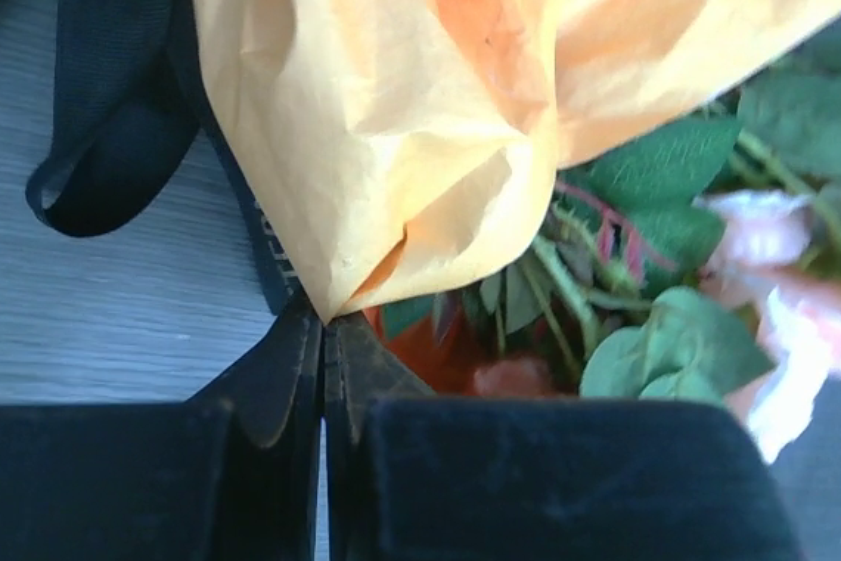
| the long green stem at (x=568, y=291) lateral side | Right |
